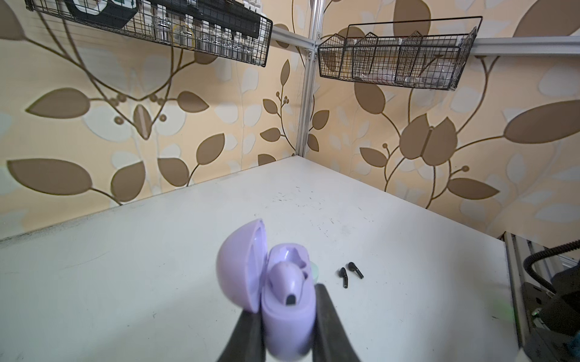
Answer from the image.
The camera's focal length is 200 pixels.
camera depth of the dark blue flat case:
Not in frame.
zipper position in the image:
No zipper in this image.
